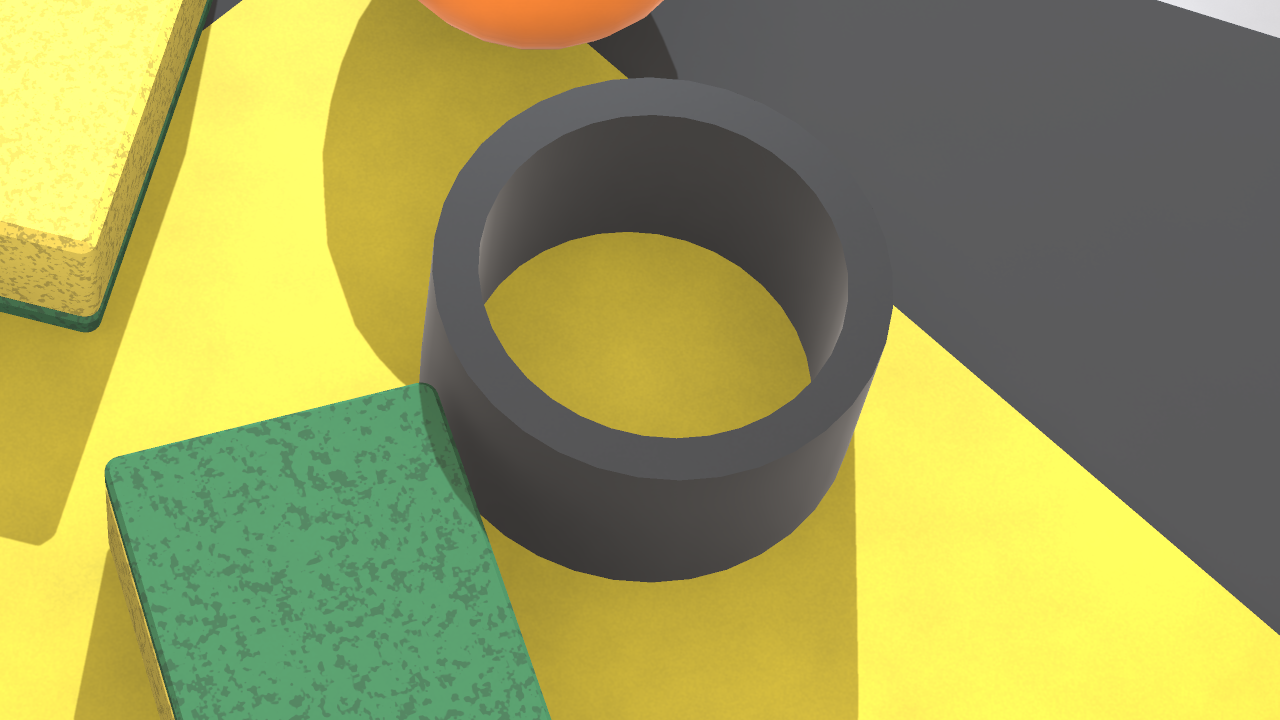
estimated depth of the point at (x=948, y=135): 31 inches
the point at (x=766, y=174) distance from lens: 28 inches
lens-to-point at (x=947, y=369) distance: 29 inches
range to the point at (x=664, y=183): 29 inches
